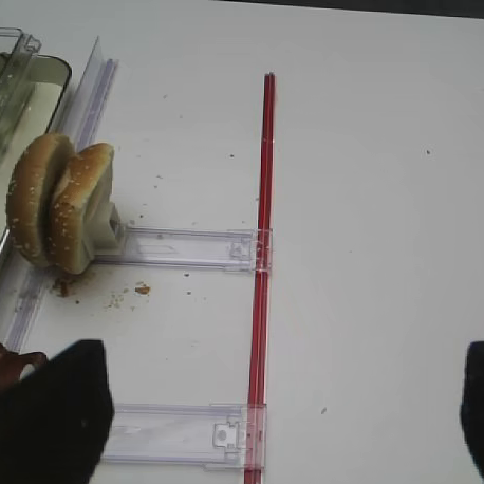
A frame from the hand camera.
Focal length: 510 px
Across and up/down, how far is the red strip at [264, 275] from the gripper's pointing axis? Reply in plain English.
It's 1.5 centimetres left and 9.8 centimetres down.
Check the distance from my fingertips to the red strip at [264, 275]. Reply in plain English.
Around 27.6 centimetres to the red strip at [264, 275].
